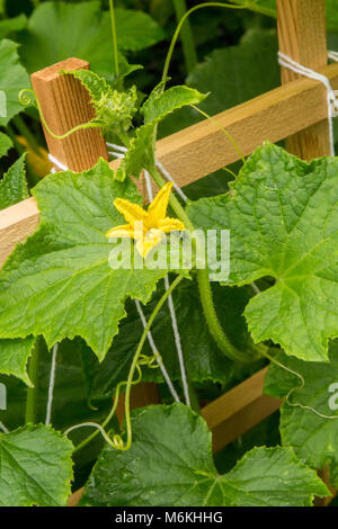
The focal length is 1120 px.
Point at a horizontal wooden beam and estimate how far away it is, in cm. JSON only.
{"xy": [230, 415], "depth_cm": 111.6}
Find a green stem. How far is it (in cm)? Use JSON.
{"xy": [207, 292], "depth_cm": 88.7}
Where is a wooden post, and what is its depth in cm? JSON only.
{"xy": [76, 146], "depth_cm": 89.1}
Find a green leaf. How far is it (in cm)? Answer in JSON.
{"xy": [193, 469], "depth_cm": 89.0}
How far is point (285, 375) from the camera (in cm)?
93.9
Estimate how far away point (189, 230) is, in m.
0.86
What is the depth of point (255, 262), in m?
0.88
